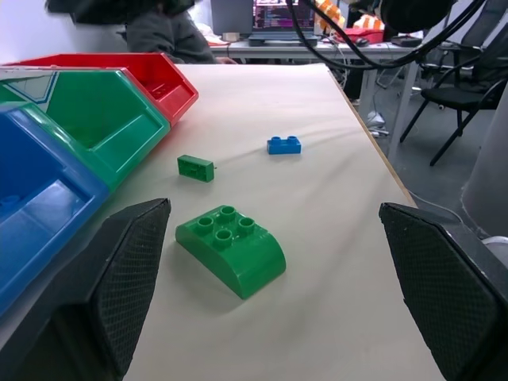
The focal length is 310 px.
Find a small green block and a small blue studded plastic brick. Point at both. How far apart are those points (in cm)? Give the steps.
Small green block: at (196, 168), depth ~ 26.3 cm
Small blue studded plastic brick: at (278, 146), depth ~ 30.3 cm
Gap in the image plane ~ 7.6 cm
Depth gap = 30.3 - 26.3 = 4.0 cm
Distance = sqrt(gap in the image plane**2 + depth gap**2) = sqrt(7.6**2 + 4.0**2) = 8.6 cm
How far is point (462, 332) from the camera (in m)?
0.064
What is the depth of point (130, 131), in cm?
24.8
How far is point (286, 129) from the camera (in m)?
0.363
